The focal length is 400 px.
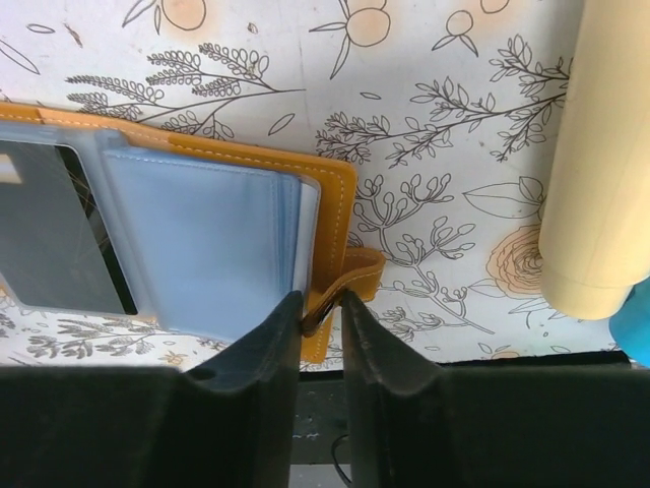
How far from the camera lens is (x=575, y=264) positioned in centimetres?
11.2

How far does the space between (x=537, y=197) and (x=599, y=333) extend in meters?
0.09

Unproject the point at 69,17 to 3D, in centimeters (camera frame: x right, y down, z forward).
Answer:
(-6.9, -6.2, 10.6)

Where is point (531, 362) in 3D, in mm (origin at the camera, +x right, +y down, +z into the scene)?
(101, 56, 193)

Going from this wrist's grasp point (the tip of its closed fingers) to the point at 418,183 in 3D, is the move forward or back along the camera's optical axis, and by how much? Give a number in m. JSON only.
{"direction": "back", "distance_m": 0.018}

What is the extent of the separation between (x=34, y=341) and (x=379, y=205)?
219 mm

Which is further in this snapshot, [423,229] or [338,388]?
[338,388]

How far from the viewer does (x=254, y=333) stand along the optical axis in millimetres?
101

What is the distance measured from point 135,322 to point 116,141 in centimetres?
11.2

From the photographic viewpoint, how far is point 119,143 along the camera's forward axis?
0.12 m

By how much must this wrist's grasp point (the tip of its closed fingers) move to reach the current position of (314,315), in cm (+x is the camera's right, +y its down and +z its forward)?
(-0.3, 0.6, 0.2)

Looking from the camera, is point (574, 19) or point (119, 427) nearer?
point (119, 427)

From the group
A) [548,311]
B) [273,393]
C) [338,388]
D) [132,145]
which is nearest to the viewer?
[273,393]

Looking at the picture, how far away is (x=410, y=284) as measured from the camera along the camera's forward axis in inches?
6.43

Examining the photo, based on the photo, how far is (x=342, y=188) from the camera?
5.00 inches

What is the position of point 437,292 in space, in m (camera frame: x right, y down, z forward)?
(0.046, 0.018, 0.165)

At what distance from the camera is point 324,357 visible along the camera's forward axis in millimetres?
189

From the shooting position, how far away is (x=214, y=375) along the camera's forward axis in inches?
2.87

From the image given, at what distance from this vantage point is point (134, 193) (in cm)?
13.1

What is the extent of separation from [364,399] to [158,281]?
0.12 metres

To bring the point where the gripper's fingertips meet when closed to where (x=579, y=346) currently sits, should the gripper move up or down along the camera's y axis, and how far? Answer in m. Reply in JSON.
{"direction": "down", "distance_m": 0.025}

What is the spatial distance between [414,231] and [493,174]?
0.03 m

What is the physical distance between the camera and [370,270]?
0.498 feet

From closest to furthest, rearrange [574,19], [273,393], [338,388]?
[273,393], [574,19], [338,388]

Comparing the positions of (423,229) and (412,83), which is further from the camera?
(423,229)

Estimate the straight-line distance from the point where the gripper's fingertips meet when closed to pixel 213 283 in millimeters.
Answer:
44

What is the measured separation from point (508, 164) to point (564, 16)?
41 mm
